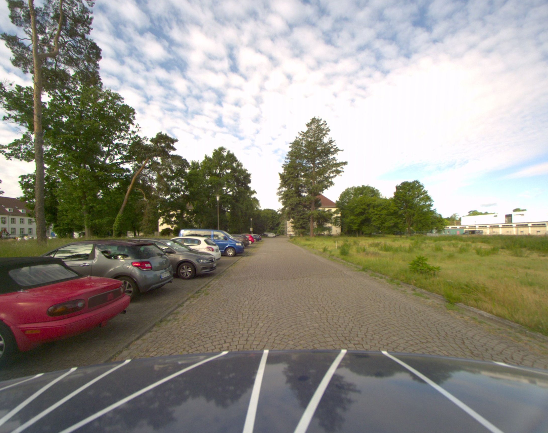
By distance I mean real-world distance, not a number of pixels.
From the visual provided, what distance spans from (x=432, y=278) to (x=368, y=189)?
252 feet

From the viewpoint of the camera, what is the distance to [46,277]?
3.46 m

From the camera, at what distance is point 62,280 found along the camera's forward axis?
3.71 meters

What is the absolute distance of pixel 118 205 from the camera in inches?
1687

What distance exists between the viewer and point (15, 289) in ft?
9.85

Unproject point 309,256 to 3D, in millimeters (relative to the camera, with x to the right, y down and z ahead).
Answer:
(2624, 3024, 17060)

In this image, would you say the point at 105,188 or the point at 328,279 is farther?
the point at 105,188

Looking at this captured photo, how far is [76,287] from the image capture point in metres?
3.66

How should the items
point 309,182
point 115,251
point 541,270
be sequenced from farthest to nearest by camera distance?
point 309,182, point 541,270, point 115,251

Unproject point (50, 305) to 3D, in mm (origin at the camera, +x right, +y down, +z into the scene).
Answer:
(-2906, 1160, 2814)

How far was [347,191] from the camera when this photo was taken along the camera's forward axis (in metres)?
81.7

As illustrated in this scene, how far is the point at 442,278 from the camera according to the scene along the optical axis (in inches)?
289

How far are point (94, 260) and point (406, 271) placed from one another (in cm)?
958

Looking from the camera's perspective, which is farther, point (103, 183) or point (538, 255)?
point (103, 183)

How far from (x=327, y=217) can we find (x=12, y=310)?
5344cm

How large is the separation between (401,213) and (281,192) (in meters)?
29.7

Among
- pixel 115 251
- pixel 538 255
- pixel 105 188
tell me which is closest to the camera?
pixel 115 251

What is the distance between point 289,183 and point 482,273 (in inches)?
1962

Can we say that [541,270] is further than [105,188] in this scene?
No

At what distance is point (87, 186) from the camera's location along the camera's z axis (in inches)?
1501

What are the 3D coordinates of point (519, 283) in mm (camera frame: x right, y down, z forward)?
(7684, 2116, 7334)

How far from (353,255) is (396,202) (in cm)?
3775

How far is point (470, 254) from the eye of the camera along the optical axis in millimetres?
15924
